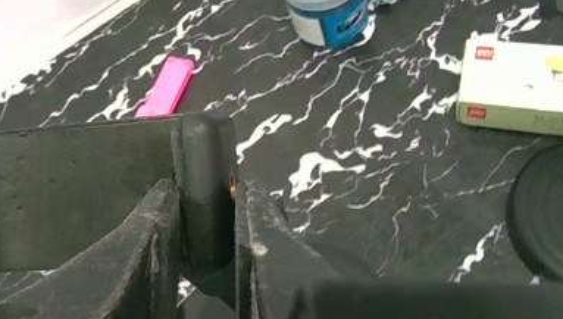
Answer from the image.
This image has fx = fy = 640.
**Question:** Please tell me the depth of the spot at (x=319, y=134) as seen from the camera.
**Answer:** 498 mm.

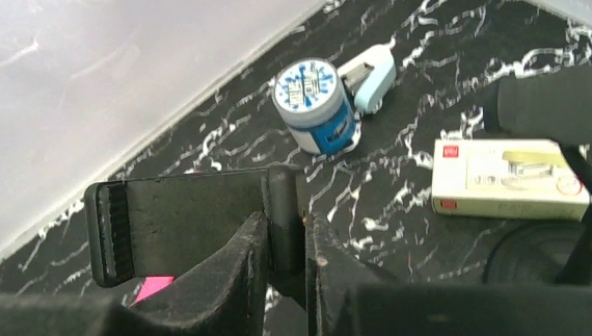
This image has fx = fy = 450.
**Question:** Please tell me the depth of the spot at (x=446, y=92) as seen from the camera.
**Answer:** 440 mm.

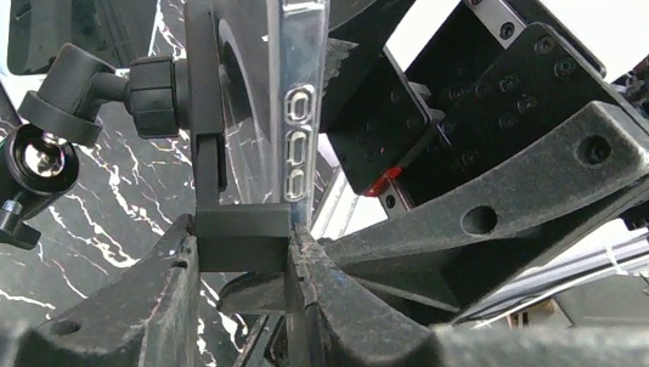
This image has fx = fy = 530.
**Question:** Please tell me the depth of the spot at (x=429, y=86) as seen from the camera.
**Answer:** 216 mm.

